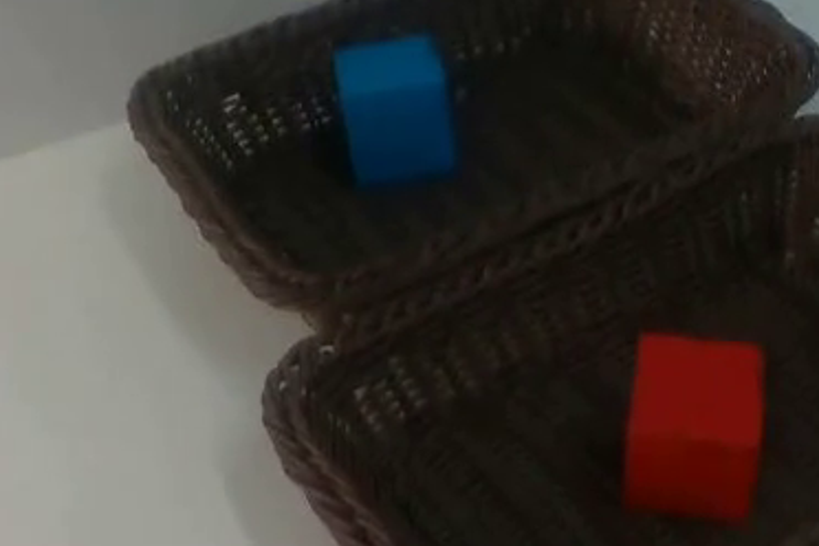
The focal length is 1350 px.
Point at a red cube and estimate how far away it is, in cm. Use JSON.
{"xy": [694, 426], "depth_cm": 49.1}
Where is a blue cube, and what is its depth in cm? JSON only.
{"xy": [392, 108], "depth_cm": 63.0}
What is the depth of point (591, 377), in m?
0.575
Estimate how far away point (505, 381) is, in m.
0.568
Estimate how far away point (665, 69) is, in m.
0.707
